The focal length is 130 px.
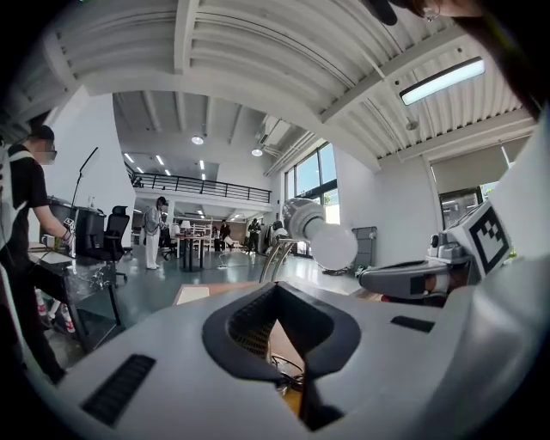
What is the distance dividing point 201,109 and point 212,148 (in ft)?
6.78

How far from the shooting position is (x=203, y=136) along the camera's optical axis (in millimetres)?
5602

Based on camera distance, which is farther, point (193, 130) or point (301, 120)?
point (193, 130)

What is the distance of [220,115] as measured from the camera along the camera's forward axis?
4673 millimetres

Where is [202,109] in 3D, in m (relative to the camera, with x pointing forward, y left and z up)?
(4.146, 3.136, 4.755)

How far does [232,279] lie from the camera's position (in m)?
2.40

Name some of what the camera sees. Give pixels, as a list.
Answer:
- bulb [331, 245]

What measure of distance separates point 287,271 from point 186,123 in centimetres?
776.0

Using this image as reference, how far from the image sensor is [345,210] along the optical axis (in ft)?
10.95

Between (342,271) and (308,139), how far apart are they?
16.089 ft

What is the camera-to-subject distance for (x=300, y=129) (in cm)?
474.6

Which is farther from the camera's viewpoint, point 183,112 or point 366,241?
point 183,112

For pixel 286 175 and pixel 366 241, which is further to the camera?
pixel 286 175

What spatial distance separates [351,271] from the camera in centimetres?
283.4

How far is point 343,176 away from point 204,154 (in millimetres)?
6492

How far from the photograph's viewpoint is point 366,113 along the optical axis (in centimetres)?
136.9

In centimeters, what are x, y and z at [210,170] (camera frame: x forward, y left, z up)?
(671.7, 372.1, 280.9)

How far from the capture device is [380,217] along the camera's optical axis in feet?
8.14
